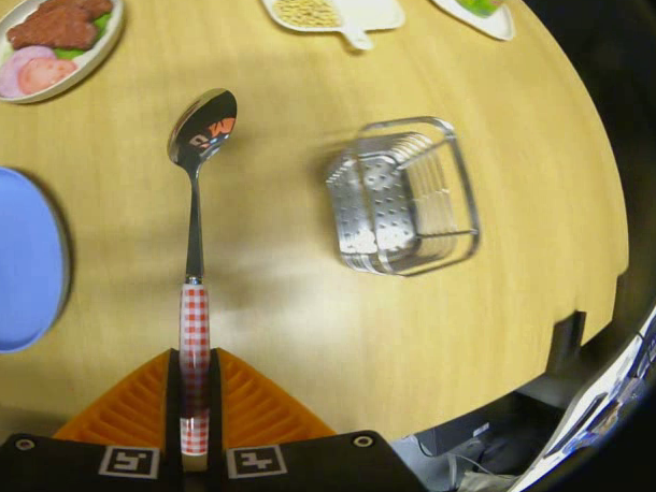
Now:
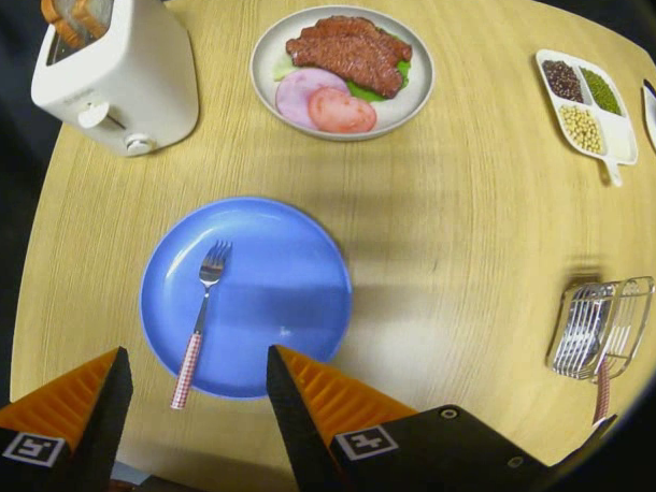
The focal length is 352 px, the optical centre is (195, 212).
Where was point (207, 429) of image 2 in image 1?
[19, 383]
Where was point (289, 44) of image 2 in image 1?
[9, 33]
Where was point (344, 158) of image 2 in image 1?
[51, 114]
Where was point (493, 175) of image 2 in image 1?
[196, 83]
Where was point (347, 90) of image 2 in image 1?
[53, 55]
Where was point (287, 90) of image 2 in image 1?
[5, 72]
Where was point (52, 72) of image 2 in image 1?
out of view
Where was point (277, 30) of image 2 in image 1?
[4, 24]
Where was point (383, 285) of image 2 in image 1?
[100, 214]
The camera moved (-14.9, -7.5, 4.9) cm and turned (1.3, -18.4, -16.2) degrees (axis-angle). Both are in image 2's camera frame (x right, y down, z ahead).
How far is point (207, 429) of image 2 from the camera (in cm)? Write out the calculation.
Match in image 1: (19, 383)
Lens distortion: too large to triangulate
Depth by eye ≈ 30.4 cm
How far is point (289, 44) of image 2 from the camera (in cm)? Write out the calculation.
Match in image 1: (9, 33)
Lens distortion: too large to triangulate
Depth by eye ≈ 35.7 cm
